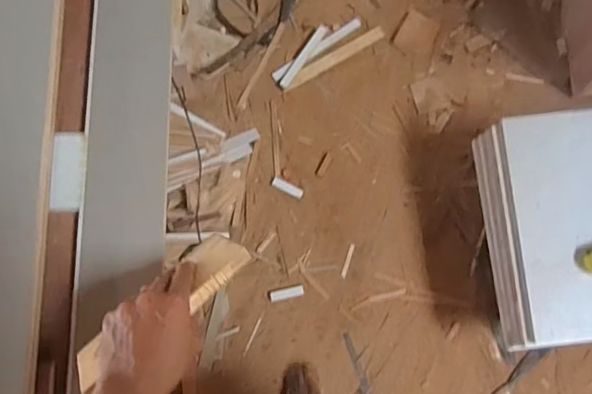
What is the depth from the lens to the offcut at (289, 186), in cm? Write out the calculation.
Opposite edges: (272, 180), (302, 196)
Physical size parallel to the image plane ≈ 10.8 cm
Size in the image = sqrt((302 - 272)^2 + (196 - 180)^2) = 34 px
Focal length ≈ 450 px
Distance from the camera = focal length * physical size / size in the image = 450 * 10.8 / 34 = 142.9 cm
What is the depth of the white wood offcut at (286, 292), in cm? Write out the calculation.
Opposite edges: (268, 297), (304, 290)
Physical size parallel to the image plane ≈ 11.1 cm
Size in the image = sqrt((304 - 268)^2 + (297 - 290)^2) = 37 px
Distance from the camera = focal length * physical size / size in the image = 450 * 11.1 / 37 = 135.0 cm
